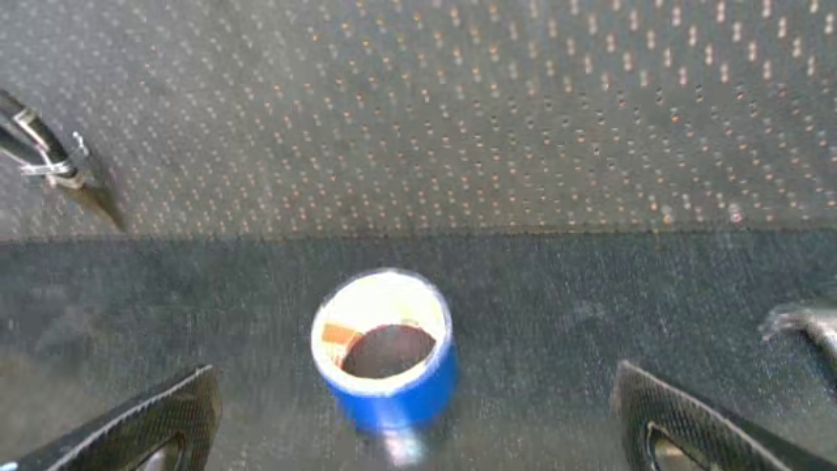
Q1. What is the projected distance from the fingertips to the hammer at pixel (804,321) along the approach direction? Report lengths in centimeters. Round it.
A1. 14 centimeters.

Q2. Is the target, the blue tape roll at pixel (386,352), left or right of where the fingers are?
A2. Left.

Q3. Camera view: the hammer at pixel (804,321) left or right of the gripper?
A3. Right.

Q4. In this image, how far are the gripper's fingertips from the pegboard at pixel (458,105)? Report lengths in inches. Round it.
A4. 10 inches.

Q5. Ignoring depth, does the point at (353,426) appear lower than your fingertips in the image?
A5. Yes.

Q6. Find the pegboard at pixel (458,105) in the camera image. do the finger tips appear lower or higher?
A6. Lower.

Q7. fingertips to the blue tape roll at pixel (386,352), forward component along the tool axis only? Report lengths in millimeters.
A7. 125 millimeters.

